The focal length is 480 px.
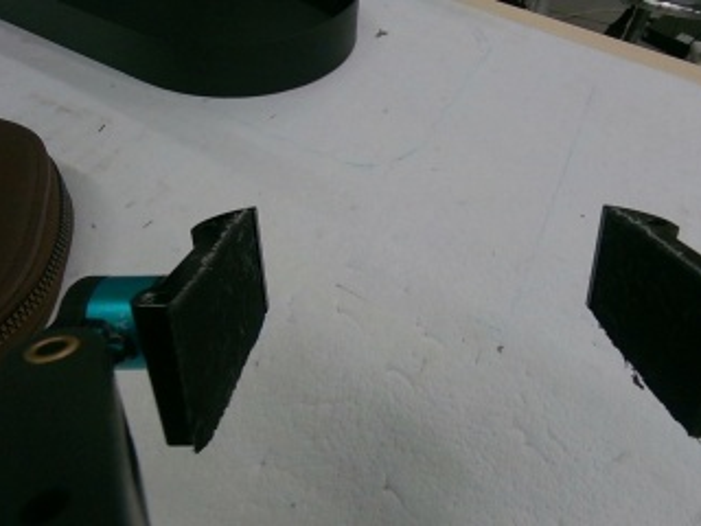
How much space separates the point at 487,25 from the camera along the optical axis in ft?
1.07

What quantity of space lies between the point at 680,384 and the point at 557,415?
0.08 m

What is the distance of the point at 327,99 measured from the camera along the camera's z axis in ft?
0.86

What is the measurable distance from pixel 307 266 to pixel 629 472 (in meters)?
0.13

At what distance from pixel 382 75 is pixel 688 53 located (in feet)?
6.24

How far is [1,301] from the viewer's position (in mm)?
150

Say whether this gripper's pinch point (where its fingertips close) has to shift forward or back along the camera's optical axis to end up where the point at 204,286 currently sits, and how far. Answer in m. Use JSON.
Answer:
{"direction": "back", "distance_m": 0.028}

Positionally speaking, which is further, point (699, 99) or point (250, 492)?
point (699, 99)

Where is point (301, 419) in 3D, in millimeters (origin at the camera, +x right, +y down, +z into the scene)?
(-15, 50, 152)

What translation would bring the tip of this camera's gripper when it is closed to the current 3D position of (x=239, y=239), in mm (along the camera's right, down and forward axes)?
(-40, -11, -12)

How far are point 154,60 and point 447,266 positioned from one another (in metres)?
0.18

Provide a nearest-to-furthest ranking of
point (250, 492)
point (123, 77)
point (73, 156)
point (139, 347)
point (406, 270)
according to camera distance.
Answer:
point (139, 347), point (250, 492), point (406, 270), point (73, 156), point (123, 77)

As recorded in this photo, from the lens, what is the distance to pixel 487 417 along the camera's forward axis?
15.3 cm

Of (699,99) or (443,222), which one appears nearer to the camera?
(443,222)

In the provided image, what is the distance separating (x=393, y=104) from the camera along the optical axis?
0.26 metres

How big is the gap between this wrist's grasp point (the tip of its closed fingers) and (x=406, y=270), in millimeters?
80

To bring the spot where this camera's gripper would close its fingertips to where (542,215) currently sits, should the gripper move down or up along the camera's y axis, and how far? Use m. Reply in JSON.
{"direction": "up", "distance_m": 0.028}

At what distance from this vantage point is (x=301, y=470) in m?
0.14

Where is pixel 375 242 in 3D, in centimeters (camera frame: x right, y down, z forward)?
(1.1, -0.9, 19.9)

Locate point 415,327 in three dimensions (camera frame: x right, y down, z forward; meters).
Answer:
(0.024, 0.024, 0.174)

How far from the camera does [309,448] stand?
0.482ft

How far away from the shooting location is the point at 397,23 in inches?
12.67

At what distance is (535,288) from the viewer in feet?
0.61

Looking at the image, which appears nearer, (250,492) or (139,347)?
(139,347)

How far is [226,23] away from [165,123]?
0.347 feet

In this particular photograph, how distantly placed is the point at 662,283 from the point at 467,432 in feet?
0.28

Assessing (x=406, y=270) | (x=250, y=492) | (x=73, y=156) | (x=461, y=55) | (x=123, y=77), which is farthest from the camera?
(x=461, y=55)
